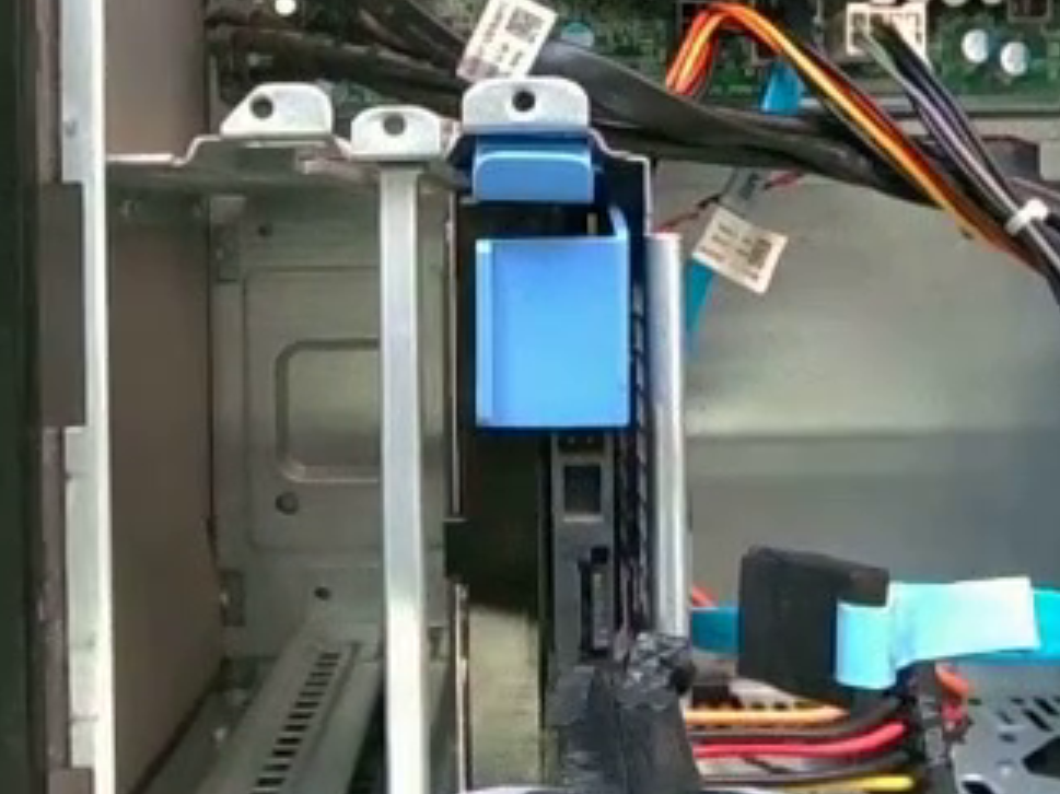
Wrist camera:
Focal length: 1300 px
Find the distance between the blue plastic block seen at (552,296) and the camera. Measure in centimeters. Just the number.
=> 18
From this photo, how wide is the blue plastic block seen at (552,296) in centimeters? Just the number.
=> 2
